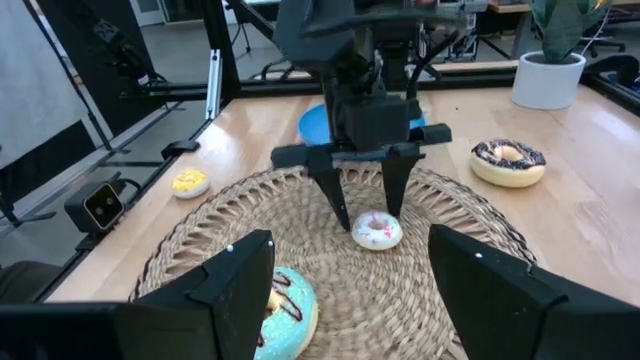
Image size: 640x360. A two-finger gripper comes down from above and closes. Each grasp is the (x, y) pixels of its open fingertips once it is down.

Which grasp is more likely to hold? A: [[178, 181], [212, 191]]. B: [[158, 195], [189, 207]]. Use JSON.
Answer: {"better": "A", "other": "misses"}

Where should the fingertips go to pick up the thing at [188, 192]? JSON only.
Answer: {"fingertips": [[166, 197], [217, 179]]}

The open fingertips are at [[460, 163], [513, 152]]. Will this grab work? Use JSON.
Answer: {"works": true}

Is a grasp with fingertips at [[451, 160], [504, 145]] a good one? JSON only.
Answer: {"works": false, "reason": "slips"}

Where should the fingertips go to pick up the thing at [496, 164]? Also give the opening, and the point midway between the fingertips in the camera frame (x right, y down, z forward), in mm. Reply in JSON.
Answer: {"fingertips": [[465, 160], [545, 177]], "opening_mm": 90, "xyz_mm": [222, -21, 401]}

